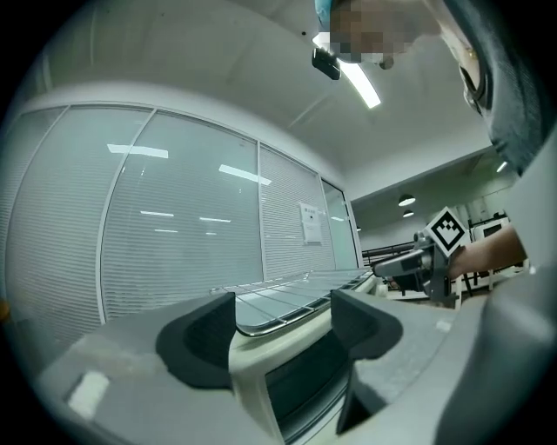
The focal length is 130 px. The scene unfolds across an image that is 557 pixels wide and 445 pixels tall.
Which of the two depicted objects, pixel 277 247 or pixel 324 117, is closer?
pixel 277 247

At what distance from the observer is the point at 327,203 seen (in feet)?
6.20

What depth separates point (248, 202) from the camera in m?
1.03

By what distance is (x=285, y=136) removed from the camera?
65.00 inches

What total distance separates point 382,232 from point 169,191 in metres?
4.07

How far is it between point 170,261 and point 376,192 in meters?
2.82

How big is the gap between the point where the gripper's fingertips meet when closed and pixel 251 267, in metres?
0.87

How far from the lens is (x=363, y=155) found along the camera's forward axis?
2200 mm

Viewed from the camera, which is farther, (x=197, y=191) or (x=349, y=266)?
(x=349, y=266)

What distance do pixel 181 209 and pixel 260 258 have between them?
64.7 cm

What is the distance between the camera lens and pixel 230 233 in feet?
2.88

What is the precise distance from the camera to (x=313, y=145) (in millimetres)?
2112

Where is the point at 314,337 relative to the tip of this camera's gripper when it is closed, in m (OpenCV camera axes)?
(0.028, 0.068, 0.004)

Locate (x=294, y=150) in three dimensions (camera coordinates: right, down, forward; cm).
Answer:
(18.4, -103.1, 166.8)

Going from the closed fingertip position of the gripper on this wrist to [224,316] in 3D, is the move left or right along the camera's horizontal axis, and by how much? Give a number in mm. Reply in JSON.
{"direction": "left", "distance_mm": 42}

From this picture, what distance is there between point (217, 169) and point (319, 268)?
1.37m

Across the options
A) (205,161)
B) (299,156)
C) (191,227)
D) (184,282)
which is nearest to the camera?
(184,282)

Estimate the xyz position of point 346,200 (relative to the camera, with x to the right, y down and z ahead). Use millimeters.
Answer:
(1244, -472, 2320)

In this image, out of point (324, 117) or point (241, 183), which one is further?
point (324, 117)

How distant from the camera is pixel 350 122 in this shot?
177.3 cm

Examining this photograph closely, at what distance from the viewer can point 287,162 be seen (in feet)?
4.96

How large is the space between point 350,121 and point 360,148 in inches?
27.60

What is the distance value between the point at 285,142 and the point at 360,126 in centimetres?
154.8

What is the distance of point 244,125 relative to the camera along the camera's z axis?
1.23 m

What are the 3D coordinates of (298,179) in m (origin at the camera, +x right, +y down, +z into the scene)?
(0.205, -0.558, 1.543)

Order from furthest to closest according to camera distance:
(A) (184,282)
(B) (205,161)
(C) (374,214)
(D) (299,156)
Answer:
(C) (374,214)
(D) (299,156)
(B) (205,161)
(A) (184,282)

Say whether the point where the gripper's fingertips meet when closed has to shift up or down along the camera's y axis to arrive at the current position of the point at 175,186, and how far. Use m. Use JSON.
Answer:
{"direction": "up", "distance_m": 0.308}
